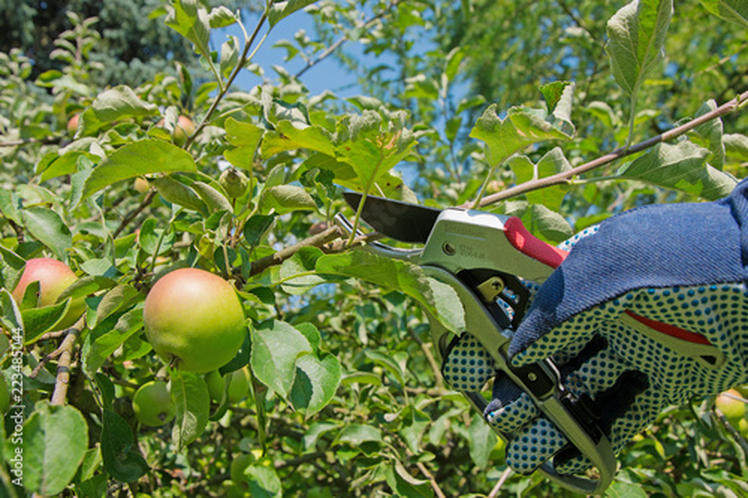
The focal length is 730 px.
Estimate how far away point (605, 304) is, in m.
0.36
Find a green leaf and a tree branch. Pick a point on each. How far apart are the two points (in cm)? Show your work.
Green leaf: at (400, 283), depth ≈ 36.7 cm
Tree branch: at (293, 250), depth ≈ 44.3 cm
Offset across the image ≈ 6.3 cm
Depth offset = 44.3 - 36.7 = 7.6 cm
Total distance = √(offset across the image² + depth offset²) = √(6.3² + 7.6²) = 9.9 cm
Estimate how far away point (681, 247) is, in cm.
35.5
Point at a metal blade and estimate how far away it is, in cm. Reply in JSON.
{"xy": [395, 217], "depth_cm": 42.7}
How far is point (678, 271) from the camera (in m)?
0.35
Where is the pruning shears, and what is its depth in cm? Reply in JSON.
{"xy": [491, 305], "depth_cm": 41.9}
